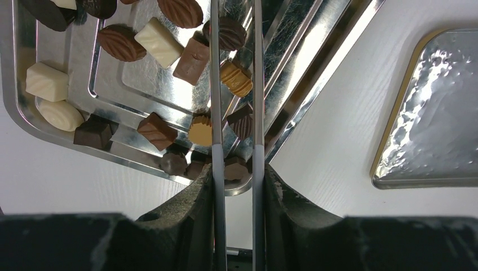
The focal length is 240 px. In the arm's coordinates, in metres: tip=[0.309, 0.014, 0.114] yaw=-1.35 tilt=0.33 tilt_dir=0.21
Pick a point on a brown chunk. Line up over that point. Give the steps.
Brown chunk: at (155, 130)
Spot straight below the gripper: (240, 99)
Gap right in the image ≈ -0.082 m
Gap up in the image ≈ -0.024 m
Image right, in the arm's axes = (cos(yaw), sin(yaw)) = (cos(-1.35), sin(-1.35)) = (0.219, -0.976)
Image up, in the arm's axes = (-sin(yaw), cos(yaw)) = (0.976, 0.219)
Move = gap right · image right + gap up · image up = -0.082 · (0.219, -0.976) + (-0.024) · (0.976, 0.219) = (-0.041, 0.075) m
Target = tip + move = (0.309, 0.014) + (-0.041, 0.075) = (0.268, 0.089) m
Distance to move = √((-0.041)² + 0.075²) = 0.085 m
Lined up before moving (within 0.02 m)? 0.085 ≥ 0.02, so no
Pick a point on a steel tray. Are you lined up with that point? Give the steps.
Steel tray: at (120, 90)
Spot straight below the gripper: (240, 99)
Gap right in the image ≈ -0.112 m
Gap up in the image ≈ 0.011 m
Image right, in the arm's axes = (cos(yaw), sin(yaw)) = (cos(-1.35), sin(-1.35)) = (0.219, -0.976)
Image up, in the arm's axes = (-sin(yaw), cos(yaw)) = (0.976, 0.219)
Move = gap right · image right + gap up · image up = -0.112 · (0.219, -0.976) + 0.011 · (0.976, 0.219) = (-0.014, 0.112) m
Target = tip + move = (0.309, 0.014) + (-0.014, 0.112) = (0.295, 0.126) m
Distance to move = √((-0.014)² + 0.112²) = 0.113 m
Lined up (within 0.02 m)? 0.113 ≥ 0.02, so no
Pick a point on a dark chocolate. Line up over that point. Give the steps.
Dark chocolate: at (55, 17)
Spot straight below the gripper: (240, 99)
Gap right in the image ≈ -0.135 m
Gap up in the image ≈ 0.076 m
Image right, in the arm's axes = (cos(yaw), sin(yaw)) = (cos(-1.35), sin(-1.35)) = (0.219, -0.976)
Image up, in the arm's axes = (-sin(yaw), cos(yaw)) = (0.976, 0.219)
Move = gap right · image right + gap up · image up = -0.135 · (0.219, -0.976) + 0.076 · (0.976, 0.219) = (0.045, 0.148) m
Target = tip + move = (0.309, 0.014) + (0.045, 0.148) = (0.354, 0.162) m
Distance to move = √(0.045² + 0.148²) = 0.155 m
Lined up before moving (within 0.02 m)? 0.155 ≥ 0.02, so no
